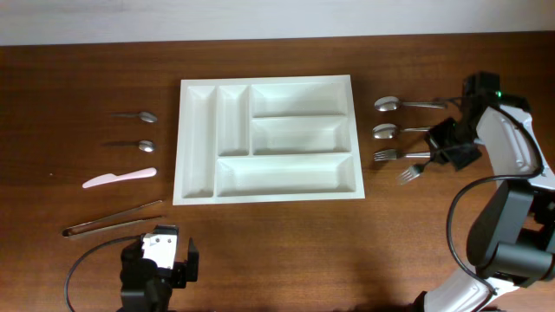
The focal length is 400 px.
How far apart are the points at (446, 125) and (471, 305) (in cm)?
37.0
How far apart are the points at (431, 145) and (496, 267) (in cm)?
36.4
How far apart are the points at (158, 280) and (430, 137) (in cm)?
58.4
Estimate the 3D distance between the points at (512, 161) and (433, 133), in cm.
29.3
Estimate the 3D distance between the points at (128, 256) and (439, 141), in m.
0.644
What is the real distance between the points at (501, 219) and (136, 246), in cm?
61.8
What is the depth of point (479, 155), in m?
0.799
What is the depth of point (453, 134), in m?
0.755
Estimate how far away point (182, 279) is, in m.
0.743
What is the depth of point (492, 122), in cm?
60.0
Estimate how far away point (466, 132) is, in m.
0.711
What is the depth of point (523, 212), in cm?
47.0
